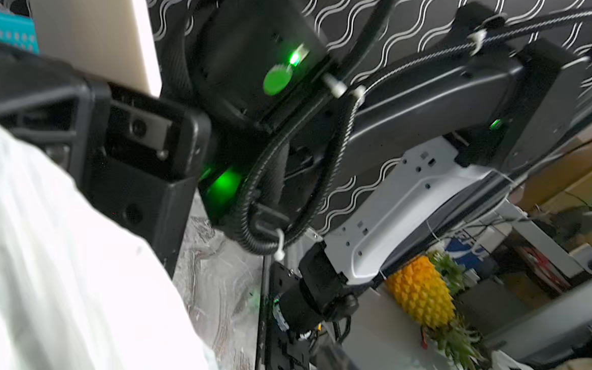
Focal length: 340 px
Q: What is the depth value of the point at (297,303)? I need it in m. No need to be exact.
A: About 0.51 meters.
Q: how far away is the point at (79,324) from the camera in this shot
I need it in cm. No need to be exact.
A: About 6 centimeters.
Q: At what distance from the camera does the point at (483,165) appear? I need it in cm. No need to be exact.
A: About 34 centimeters.
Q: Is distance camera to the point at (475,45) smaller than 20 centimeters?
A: No.
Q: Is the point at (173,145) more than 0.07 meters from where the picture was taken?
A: Yes.
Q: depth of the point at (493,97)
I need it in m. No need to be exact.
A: About 0.29 meters.
